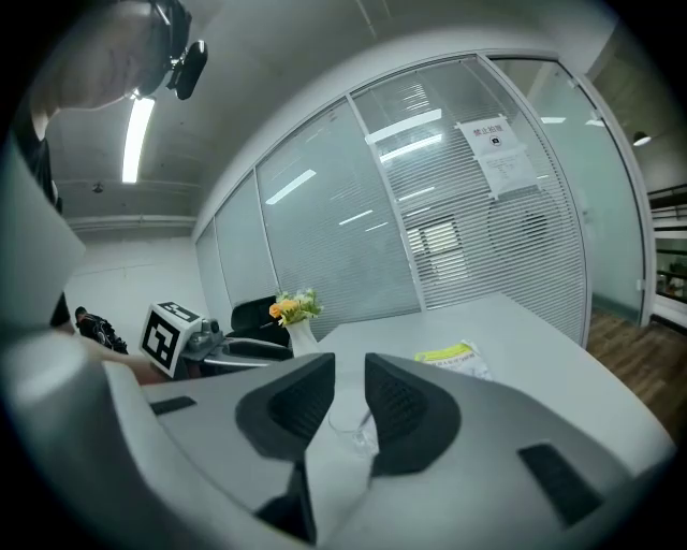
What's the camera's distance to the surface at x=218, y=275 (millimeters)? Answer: 1938mm
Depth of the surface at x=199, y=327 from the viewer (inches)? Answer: 6.9in
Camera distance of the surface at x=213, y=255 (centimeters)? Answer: 197.2cm
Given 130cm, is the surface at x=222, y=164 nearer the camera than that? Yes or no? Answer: no
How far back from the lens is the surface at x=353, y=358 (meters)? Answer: 0.603m
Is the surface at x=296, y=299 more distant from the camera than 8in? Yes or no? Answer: yes
